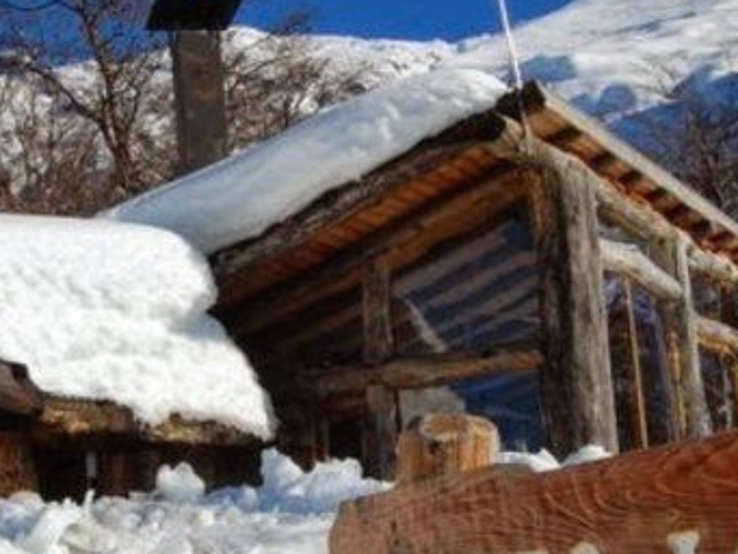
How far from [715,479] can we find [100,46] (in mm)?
21100

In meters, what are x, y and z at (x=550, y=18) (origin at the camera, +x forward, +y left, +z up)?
(80.09, -10.11, 14.43)

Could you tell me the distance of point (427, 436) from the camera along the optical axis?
2.68 m

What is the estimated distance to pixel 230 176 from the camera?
32.7 ft

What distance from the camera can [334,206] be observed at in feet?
30.3

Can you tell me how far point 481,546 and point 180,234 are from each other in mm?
7579

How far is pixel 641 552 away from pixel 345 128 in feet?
25.1

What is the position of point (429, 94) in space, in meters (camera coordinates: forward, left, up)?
(9.17, -0.39, 1.18)

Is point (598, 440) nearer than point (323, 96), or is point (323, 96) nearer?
point (598, 440)

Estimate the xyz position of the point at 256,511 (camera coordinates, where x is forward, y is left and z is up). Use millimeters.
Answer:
(6283, 506, -1058)

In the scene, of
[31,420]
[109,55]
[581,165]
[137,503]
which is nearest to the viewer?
[137,503]

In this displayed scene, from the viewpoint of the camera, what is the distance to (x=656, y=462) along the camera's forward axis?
1.85m

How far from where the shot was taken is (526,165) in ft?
30.5

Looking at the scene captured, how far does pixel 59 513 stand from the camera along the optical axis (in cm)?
527

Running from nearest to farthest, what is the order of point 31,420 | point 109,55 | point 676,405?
1. point 31,420
2. point 676,405
3. point 109,55

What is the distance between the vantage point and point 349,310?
11445mm

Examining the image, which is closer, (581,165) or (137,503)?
(137,503)

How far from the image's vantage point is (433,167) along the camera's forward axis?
9188 millimetres

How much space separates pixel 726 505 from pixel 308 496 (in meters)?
4.99

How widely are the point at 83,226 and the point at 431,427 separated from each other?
6534 mm

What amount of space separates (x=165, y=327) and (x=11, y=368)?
4.63 ft

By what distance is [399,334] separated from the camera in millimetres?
14608

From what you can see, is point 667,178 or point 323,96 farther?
point 323,96
